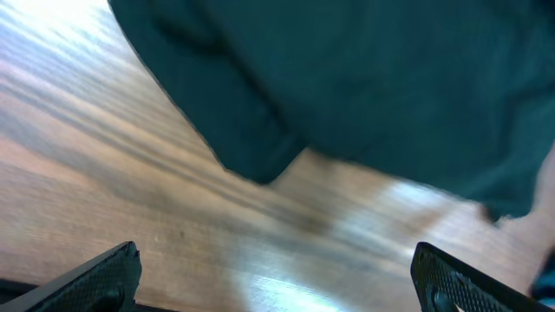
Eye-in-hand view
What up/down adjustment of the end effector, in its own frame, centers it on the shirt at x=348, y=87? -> up 2 centimeters
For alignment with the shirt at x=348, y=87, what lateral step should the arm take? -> right 6 centimeters
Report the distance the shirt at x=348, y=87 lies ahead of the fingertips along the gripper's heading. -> 17 centimeters
